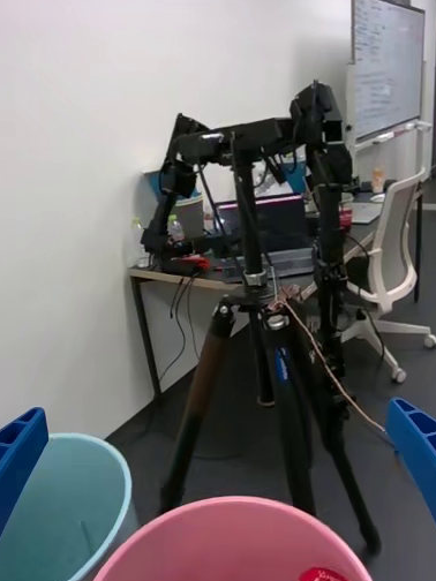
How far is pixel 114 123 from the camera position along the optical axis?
5.792ft

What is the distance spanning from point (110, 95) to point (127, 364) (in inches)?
43.60

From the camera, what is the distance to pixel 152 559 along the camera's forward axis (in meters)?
0.29

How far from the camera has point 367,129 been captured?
3116mm

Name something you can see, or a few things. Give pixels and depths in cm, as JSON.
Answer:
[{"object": "black tripod", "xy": [272, 378], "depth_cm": 79.7}, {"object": "pink bin", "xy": [230, 563], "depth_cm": 31.0}]

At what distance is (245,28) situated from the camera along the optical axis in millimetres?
2363

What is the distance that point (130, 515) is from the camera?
0.32 meters

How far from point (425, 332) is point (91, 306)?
1.66 meters

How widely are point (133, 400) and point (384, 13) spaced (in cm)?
307.5

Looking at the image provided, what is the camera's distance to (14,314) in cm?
153.1

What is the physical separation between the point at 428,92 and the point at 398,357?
4.15 m

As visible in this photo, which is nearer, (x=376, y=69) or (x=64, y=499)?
(x=64, y=499)

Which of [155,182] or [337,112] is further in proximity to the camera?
[155,182]

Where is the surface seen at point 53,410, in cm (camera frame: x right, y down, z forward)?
(-62.1, 45.5, 170.3)

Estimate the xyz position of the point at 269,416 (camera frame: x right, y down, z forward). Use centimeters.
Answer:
(22.2, 54.7, 196.8)

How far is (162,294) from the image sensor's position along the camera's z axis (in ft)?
6.83

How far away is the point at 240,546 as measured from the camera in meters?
0.31

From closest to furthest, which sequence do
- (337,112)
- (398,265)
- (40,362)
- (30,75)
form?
1. (337,112)
2. (30,75)
3. (40,362)
4. (398,265)
